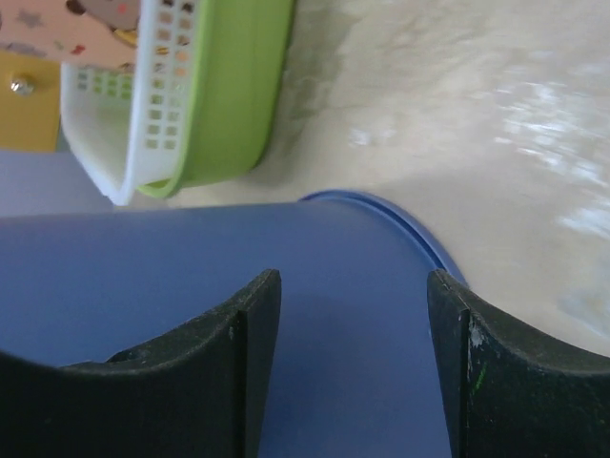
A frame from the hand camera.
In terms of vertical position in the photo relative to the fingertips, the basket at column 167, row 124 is further up.
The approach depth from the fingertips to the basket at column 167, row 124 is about 14.8 centimetres.
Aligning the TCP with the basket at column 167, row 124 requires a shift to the left.
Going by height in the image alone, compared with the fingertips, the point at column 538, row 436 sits lower.
